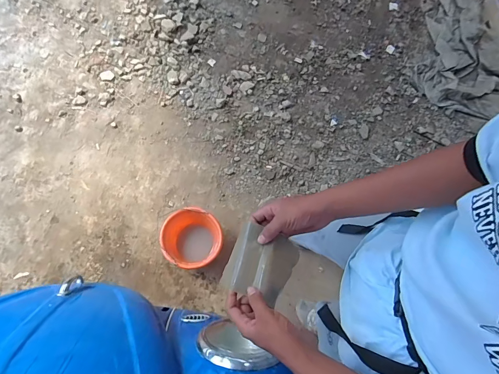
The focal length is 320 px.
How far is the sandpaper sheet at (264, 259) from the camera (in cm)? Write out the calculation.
Edge pixels: (262, 226), (230, 290)
True size: about 12.0 cm
Size in pixels = sqrt((262 - 230)^2 + (290 - 226)^2) = 72 px
Distance from the camera = focal length * true size / size in pixels = 320 * 12.0 / 72 = 53.3 cm
